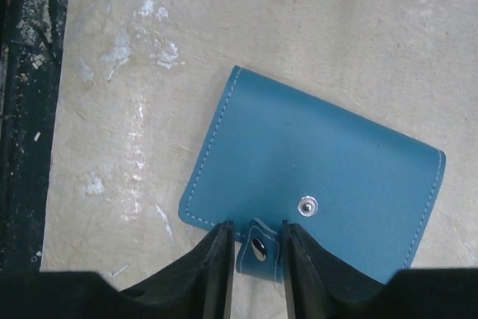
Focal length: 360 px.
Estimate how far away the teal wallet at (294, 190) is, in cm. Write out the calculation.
Real span ≈ 10.3 cm
Opposite edges: (199, 153), (419, 239)
Span in the image = √((419 - 199)² + (239 - 153)²) = 236 px
Depth = focal length · real span / span in the image = 360 · 10.3 / 236 = 15.7 cm
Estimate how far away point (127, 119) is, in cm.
18.0
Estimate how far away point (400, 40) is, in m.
0.177
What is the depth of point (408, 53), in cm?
17.7
